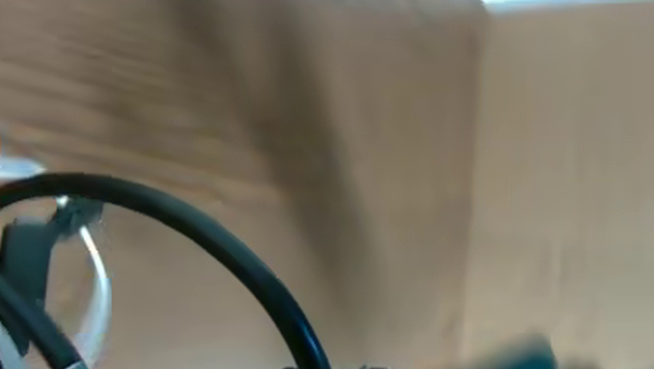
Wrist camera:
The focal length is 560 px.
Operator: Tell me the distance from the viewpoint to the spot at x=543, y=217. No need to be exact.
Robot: About 93 cm.
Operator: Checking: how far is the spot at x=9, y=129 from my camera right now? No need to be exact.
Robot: About 27 cm.
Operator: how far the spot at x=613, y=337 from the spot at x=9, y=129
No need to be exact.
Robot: About 90 cm.
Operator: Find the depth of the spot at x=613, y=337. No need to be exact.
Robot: About 88 cm.
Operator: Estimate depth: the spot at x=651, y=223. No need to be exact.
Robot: About 85 cm.
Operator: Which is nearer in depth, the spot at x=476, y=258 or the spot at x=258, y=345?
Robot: The spot at x=258, y=345.
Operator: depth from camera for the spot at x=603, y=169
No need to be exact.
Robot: About 89 cm.
